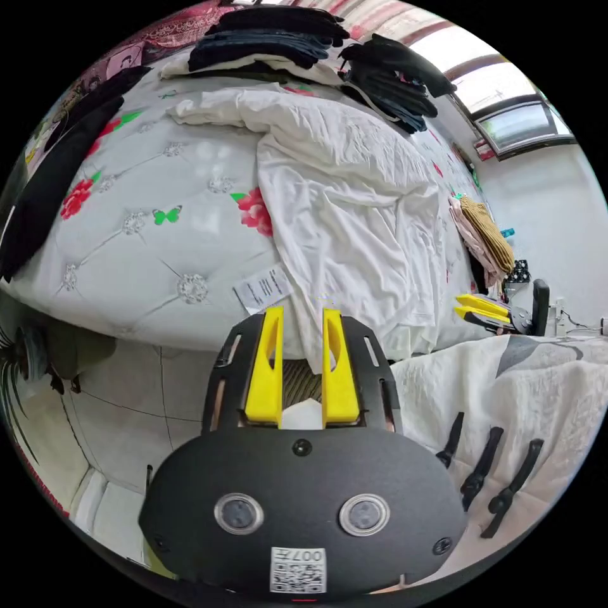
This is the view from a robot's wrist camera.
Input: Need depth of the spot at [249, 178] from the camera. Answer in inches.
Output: Roughly 7 inches from the viewpoint.
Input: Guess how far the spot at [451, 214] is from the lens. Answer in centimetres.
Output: Looks like 43 centimetres.
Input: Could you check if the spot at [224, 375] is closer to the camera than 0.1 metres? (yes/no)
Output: Yes
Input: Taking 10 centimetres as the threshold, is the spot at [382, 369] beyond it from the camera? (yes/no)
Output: No
